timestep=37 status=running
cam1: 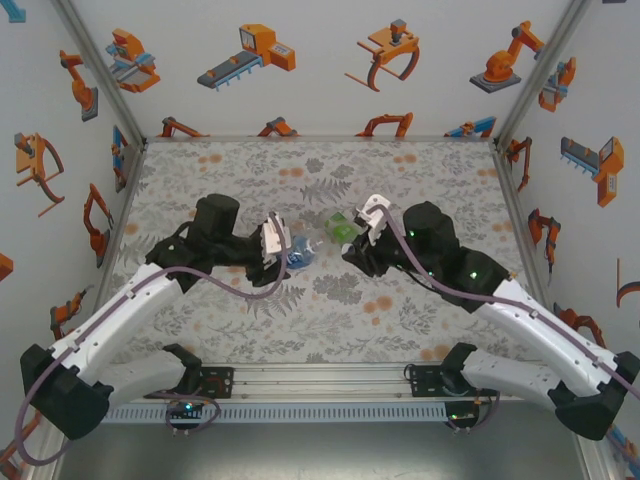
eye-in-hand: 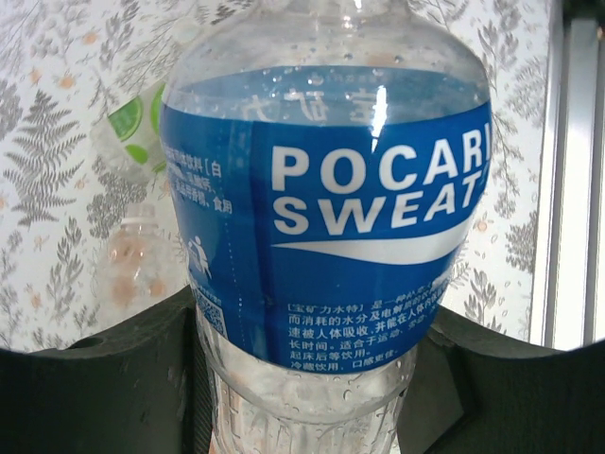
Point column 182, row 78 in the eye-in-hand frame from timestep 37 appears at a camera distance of 2.5 in.
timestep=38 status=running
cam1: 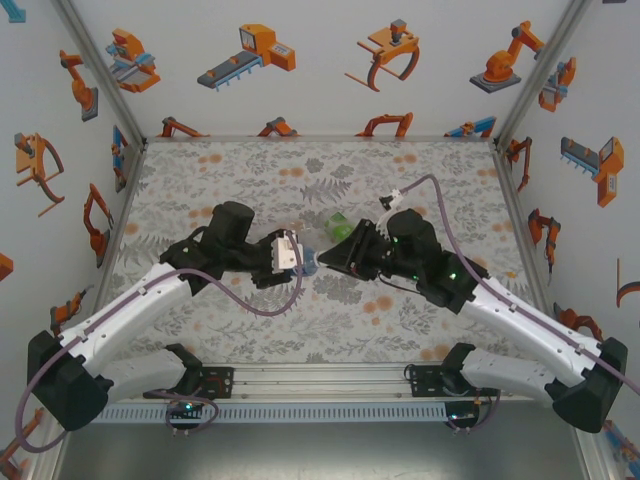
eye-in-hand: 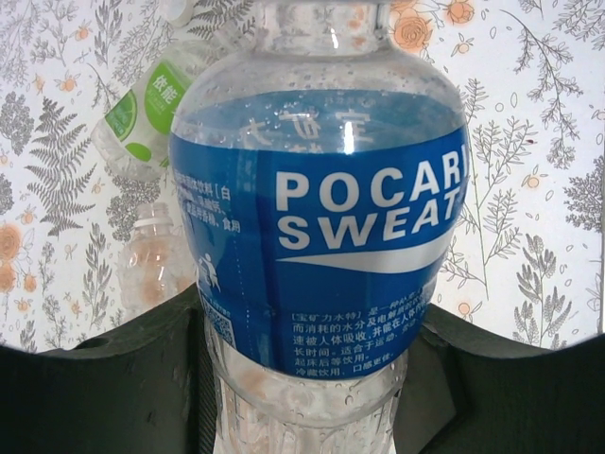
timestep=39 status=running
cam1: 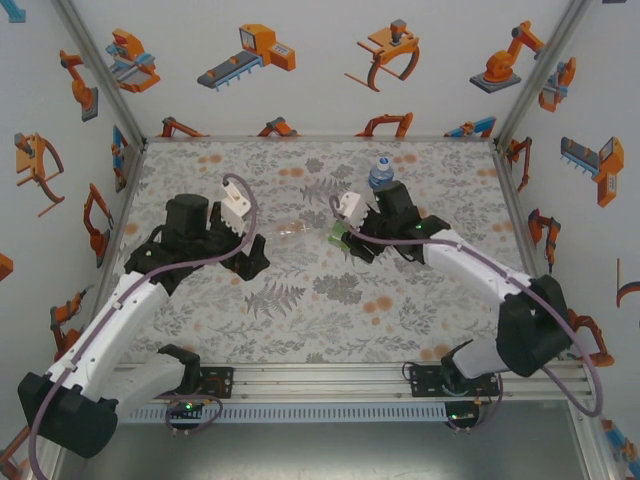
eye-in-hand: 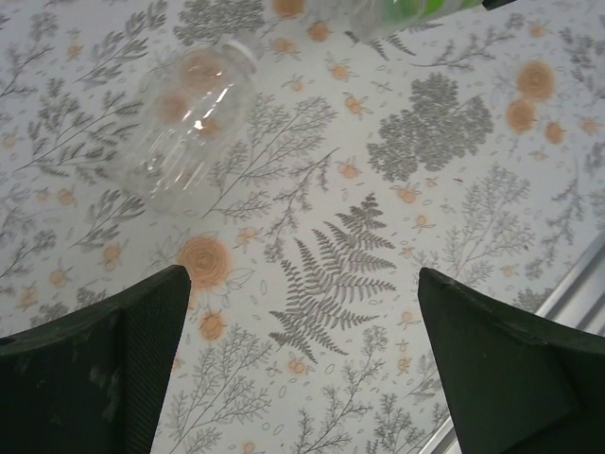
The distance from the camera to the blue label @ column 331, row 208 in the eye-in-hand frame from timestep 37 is 2.0 in.
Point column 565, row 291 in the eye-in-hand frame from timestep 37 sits 12.1 in from the camera.
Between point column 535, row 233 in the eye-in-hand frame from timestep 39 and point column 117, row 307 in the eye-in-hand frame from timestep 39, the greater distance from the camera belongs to point column 535, row 233 in the eye-in-hand frame from timestep 39.
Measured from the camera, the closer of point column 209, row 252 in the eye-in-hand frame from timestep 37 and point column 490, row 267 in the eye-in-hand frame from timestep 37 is point column 209, row 252 in the eye-in-hand frame from timestep 37.
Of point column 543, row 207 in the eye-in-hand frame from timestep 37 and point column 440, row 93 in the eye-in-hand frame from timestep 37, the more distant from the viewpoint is point column 543, row 207 in the eye-in-hand frame from timestep 37.
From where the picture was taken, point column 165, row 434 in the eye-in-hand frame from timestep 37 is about 3.3 in away.
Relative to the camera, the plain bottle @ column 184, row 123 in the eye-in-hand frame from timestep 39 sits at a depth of 13.0 in.
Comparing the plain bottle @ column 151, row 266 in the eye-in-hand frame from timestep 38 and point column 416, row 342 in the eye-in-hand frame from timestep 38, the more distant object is the plain bottle @ column 151, row 266 in the eye-in-hand frame from timestep 38.
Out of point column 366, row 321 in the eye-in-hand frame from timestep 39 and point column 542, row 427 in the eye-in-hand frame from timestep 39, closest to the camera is point column 542, row 427 in the eye-in-hand frame from timestep 39.
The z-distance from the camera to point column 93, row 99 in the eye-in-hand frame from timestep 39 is 12.8 in.
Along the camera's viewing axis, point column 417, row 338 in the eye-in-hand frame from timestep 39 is 13.2 in out.
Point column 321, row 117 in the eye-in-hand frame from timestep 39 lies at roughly 13.5 in from the camera.
